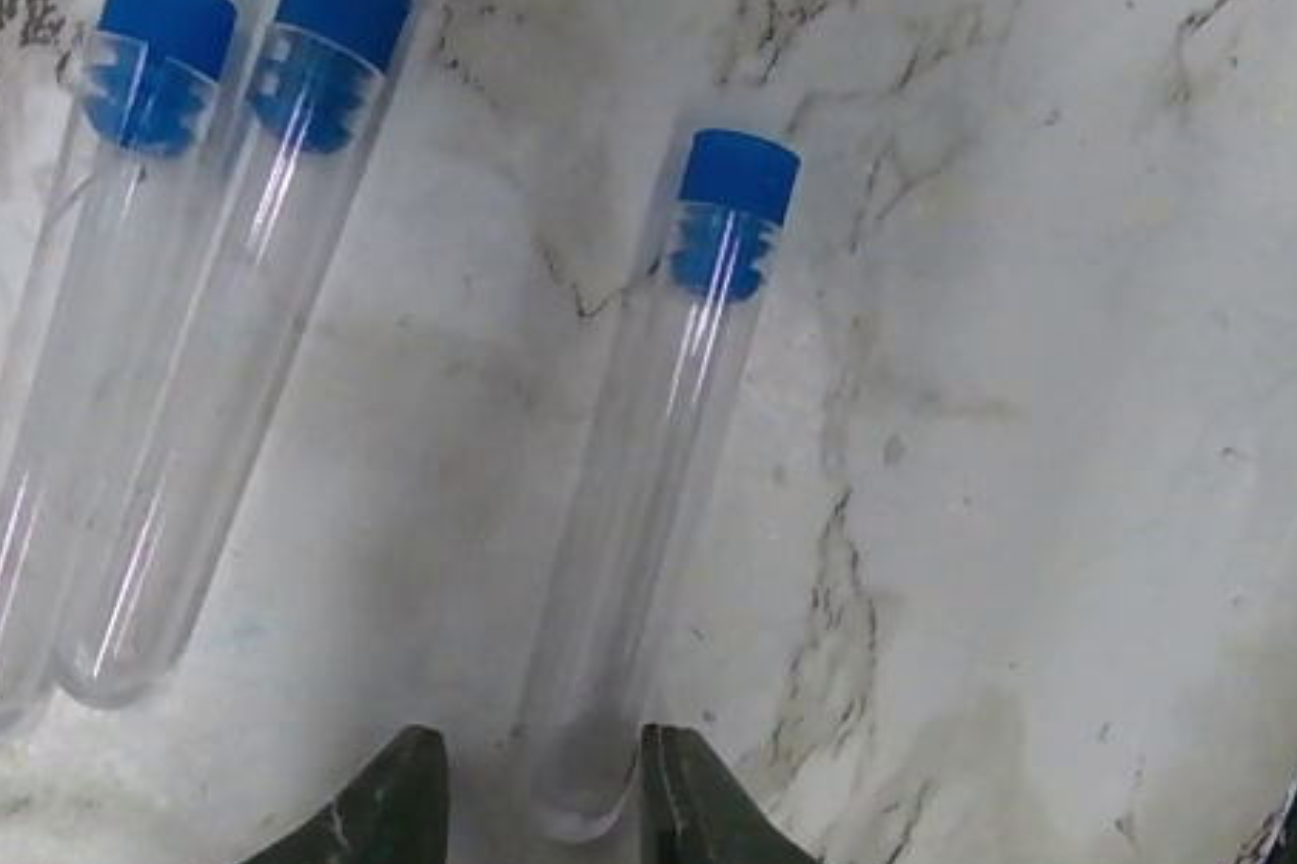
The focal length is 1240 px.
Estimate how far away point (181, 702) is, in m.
0.15
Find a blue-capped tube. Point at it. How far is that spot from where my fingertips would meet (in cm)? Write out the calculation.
Where the fingertips would meet: pixel (549, 756), depth: about 14.9 cm
Blue-capped tube: pixel (694, 297), depth: about 14.9 cm
Forward = object depth - fingertip depth = 14.9 - 14.9 = 0.0 cm
Right of the fingertips: about 1.7 cm
Down from the fingertips: about -5.5 cm
Straight-line distance = sqrt(forward^2 + right^2 + down^2) = sqrt(0.0^2 + 1.7^2 + (-5.5)^2) = 5.8 cm
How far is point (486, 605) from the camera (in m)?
0.15
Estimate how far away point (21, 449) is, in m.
0.14
